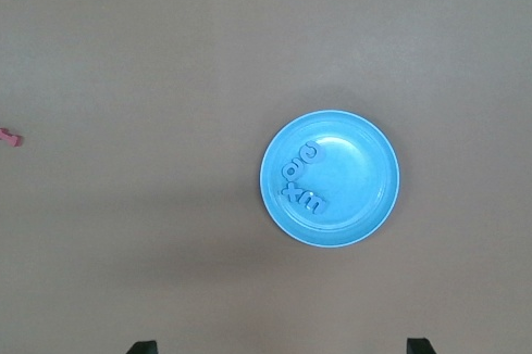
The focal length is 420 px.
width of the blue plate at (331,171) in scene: 197 mm
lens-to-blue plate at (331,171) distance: 615 mm
